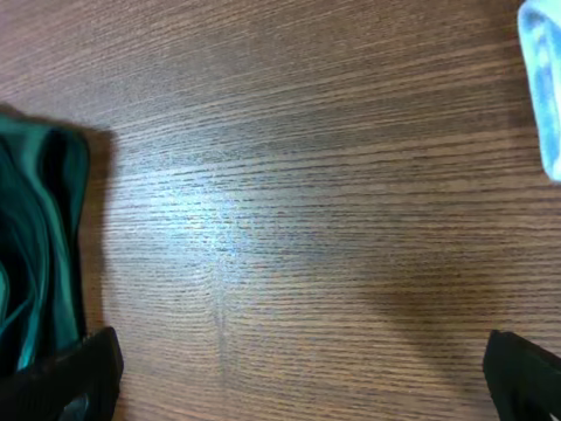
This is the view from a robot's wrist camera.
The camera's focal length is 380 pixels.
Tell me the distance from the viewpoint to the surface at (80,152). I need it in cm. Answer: 20.2 cm
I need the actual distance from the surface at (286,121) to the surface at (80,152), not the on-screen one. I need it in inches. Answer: 4.6 in
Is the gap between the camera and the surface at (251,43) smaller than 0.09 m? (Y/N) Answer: N
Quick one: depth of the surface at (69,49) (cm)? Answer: 21.3 cm
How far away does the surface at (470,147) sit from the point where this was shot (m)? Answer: 0.121 m
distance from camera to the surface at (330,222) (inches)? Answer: 5.7 in
